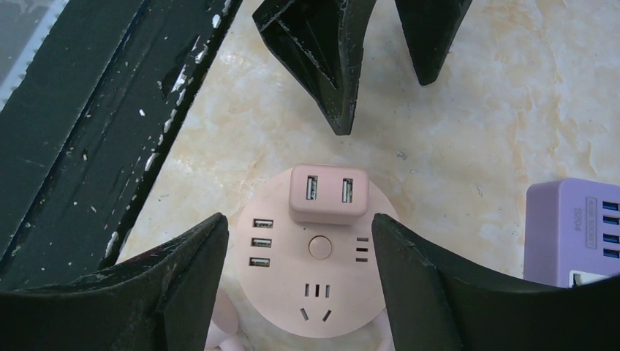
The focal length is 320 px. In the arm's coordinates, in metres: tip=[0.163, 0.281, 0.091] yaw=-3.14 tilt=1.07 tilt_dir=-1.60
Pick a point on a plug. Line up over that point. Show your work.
Plug: pixel (328, 191)
Going straight down, the gripper lands at: (299, 224)
Offset right in the picture ≈ 0.013 m
Offset up in the picture ≈ 0.015 m
Picture right, in the arm's axes = (cos(yaw), sin(yaw)) = (cos(-3.14), sin(-3.14)) = (-1.000, -0.002)
Picture up, in the arm's axes = (-sin(yaw), cos(yaw)) = (0.002, -1.000)
Move = offset right × picture right + offset up × picture up = 0.013 × (-1.000, -0.002) + 0.015 × (0.002, -1.000) = (-0.013, -0.015) m
Target = tip + move = (0.163, 0.281) + (-0.013, -0.015) = (0.150, 0.266) m
Length of the move = √((-0.013)² + (-0.015)²) = 0.01985 m
Lined up before the move (within 0.02 m)? 0.01985 < 0.02, so yes
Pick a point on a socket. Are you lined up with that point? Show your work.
Socket: pixel (315, 292)
Going straight down, the gripper lands at: (299, 224)
Offset right in the picture ≈ 0.011 m
Offset up in the picture ≈ -0.041 m
Picture right, in the arm's axes = (cos(yaw), sin(yaw)) = (cos(-3.14), sin(-3.14)) = (-1.000, -0.002)
Picture up, in the arm's axes = (-sin(yaw), cos(yaw)) = (0.002, -1.000)
Move = offset right × picture right + offset up × picture up = 0.011 × (-1.000, -0.002) + (-0.041) × (0.002, -1.000) = (-0.011, 0.041) m
Target = tip + move = (0.163, 0.281) + (-0.011, 0.041) = (0.152, 0.322) m
Length of the move = √((-0.011)² + 0.041²) = 0.042 m
Lined up (within 0.02 m)? 0.042 ≥ 0.02, so no
